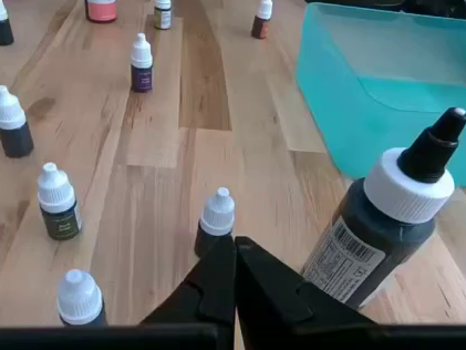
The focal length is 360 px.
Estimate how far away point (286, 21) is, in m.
0.483
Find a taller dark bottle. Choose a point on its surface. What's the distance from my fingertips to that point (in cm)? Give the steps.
Where the fingertips would meet: at (236, 249), depth ~ 10.9 cm
Taller dark bottle: at (382, 226), depth ~ 13.1 cm
Forward = object depth - fingertip depth = 13.1 - 10.9 = 2.2 cm
Right of the fingertips ~ 5.6 cm
Down from the fingertips ~ -0.5 cm
Total distance = sqrt(forward**2 + right**2 + down**2) = sqrt(2.2**2 + 5.6**2 + (-0.5)**2) = 6.0 cm
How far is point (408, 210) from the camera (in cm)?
12.4
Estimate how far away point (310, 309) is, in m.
0.062
